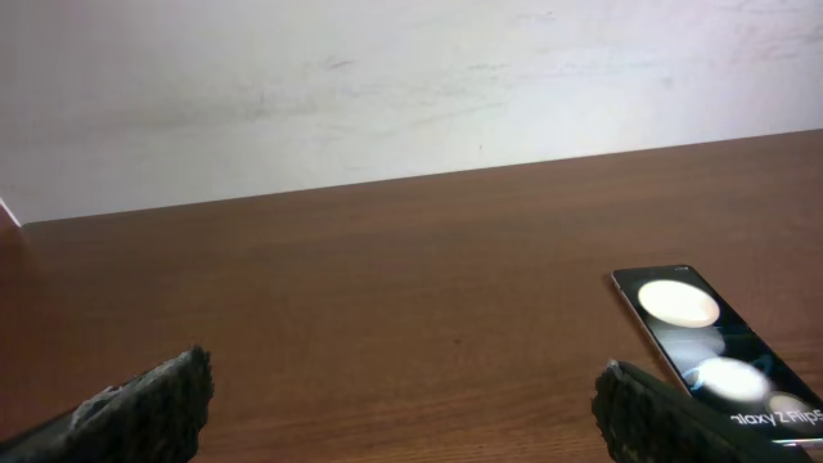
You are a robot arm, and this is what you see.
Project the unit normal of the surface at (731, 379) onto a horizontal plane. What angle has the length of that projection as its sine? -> 1 deg
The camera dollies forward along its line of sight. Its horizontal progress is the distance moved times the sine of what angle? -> 60 deg
